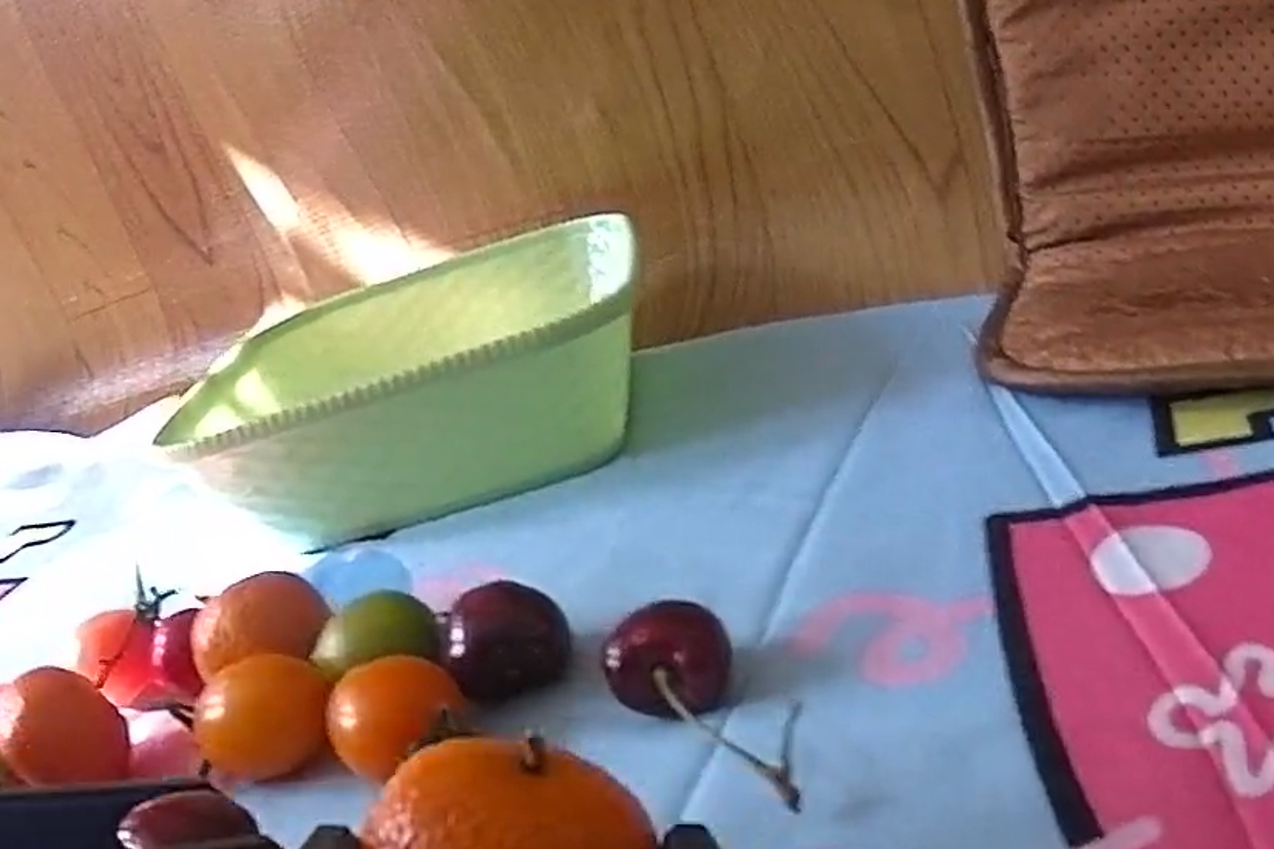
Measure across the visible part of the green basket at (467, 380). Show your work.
Real size ≈ 14.7 cm
Edges: (193, 472), (631, 326)
Size in pixels = √((631 − 193)² + (472 − 326)²) = 462 px
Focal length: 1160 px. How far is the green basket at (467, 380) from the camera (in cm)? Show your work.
Depth = focal length × real size / size in pixels = 1160 × 14.7 / 462 = 36.9 cm
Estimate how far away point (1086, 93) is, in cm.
35.5
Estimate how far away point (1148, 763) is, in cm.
17.2
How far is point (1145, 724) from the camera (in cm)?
17.9
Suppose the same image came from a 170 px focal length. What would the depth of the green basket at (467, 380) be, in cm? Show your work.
Depth = focal length × real size / size in pixels = 170 × 14.7 / 462 = 5.4 cm
